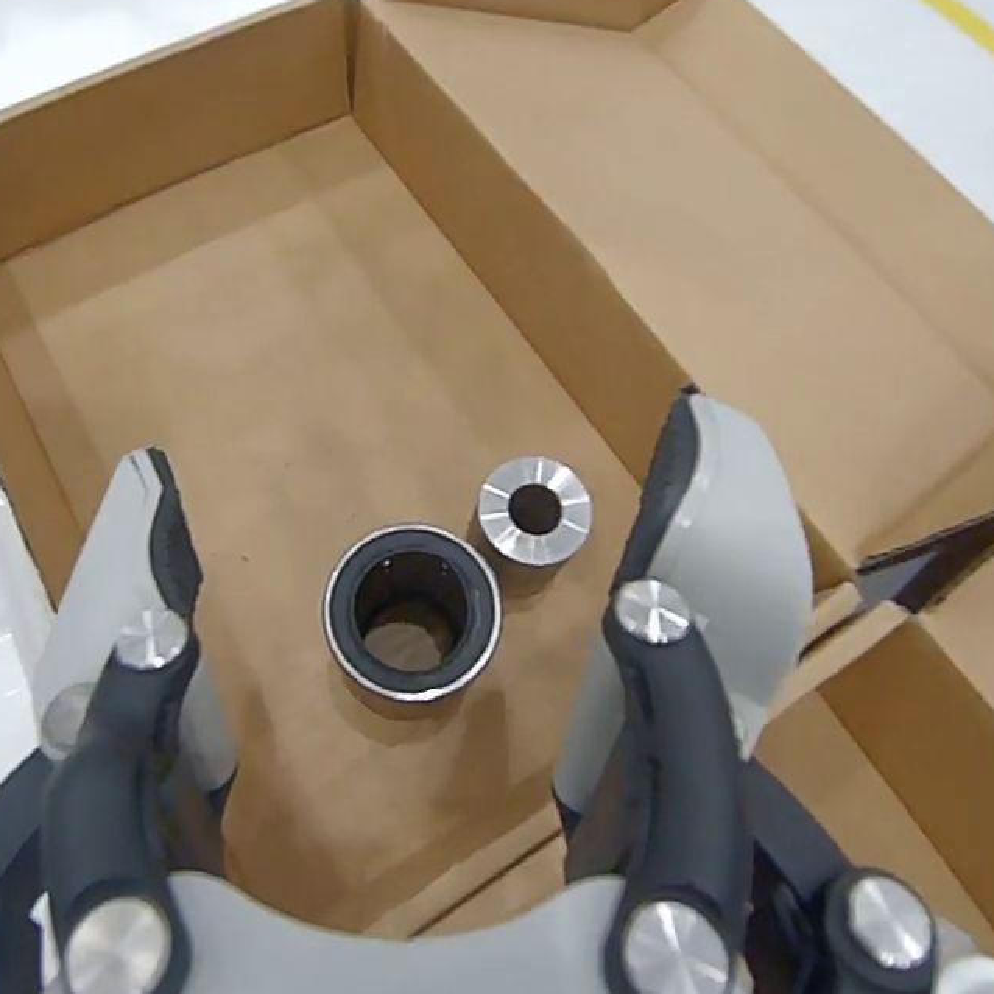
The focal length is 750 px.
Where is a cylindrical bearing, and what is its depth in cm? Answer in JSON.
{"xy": [412, 603], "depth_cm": 25.2}
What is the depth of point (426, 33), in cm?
32.8
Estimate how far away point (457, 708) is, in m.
0.27
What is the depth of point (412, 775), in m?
0.26
